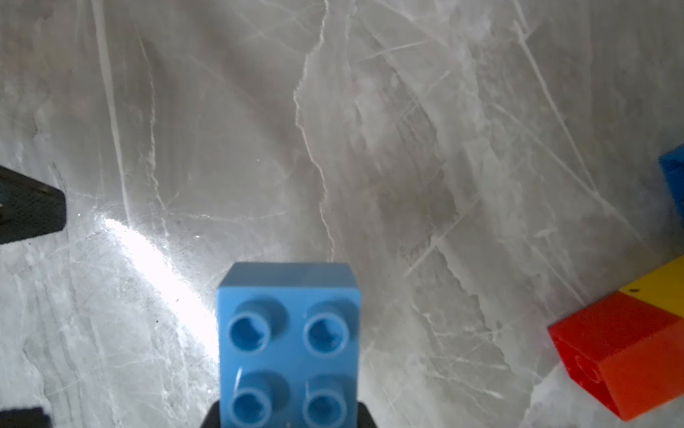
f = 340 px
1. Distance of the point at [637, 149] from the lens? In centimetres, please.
Approximately 18.5 cm.
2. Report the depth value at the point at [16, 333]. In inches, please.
Its depth is about 6.1 in.
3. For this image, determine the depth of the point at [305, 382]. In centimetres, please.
About 7.3 cm.
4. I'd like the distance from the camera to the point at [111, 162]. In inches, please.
Its depth is about 6.0 in.
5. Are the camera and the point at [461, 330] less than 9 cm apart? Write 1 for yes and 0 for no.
0
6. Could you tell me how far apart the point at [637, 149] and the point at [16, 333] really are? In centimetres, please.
Just about 32.7 cm.
